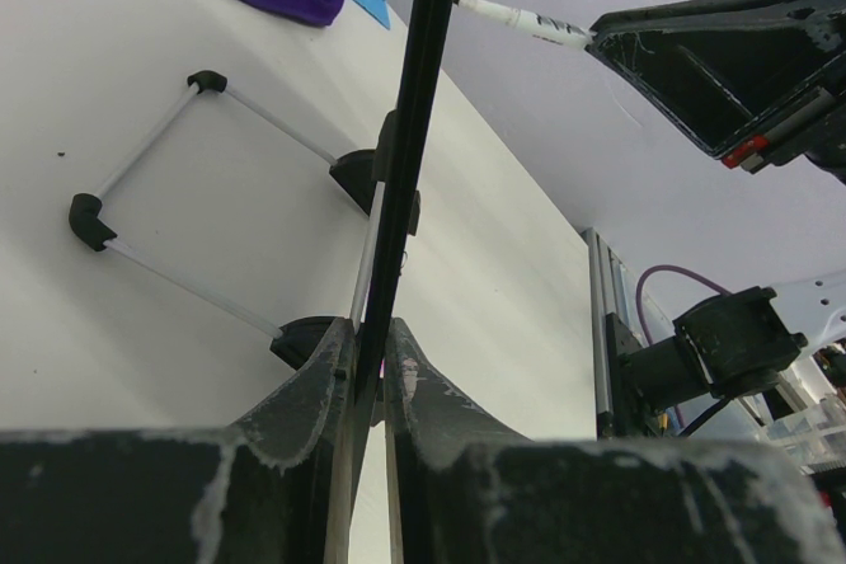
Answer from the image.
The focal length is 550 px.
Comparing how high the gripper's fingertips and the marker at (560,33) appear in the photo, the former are lower.
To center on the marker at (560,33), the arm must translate right.
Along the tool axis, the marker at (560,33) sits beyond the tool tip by 16.8 centimeters.
